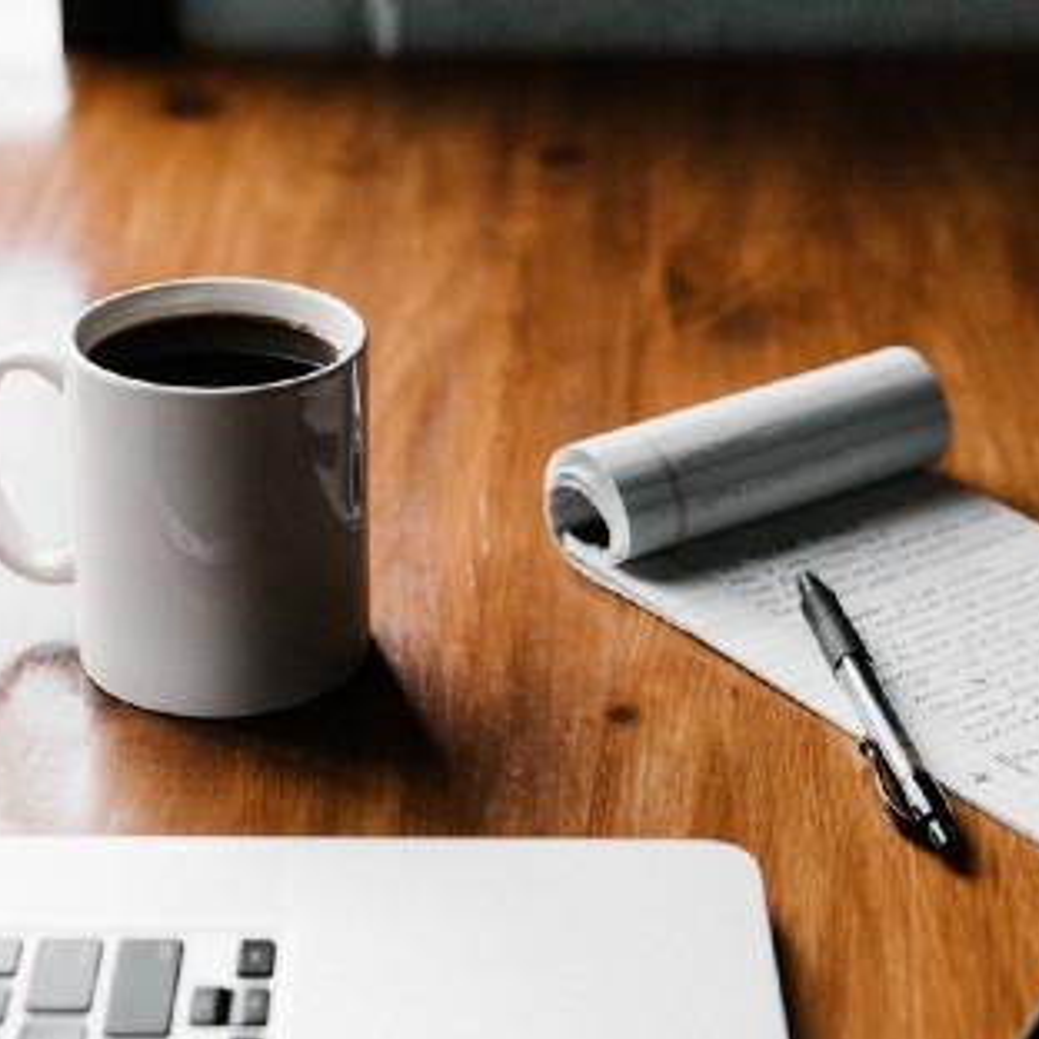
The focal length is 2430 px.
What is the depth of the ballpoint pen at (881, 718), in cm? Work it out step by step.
Opposite edges: (797, 576), (945, 859)
True span across the line of sight ≈ 10.0 cm
Span in pixels = √((945 - 797)² + (859 - 576)²) = 319 px
Depth = focal length · true span / span in pixels = 2430 · 10.0 / 319 = 76.2 cm
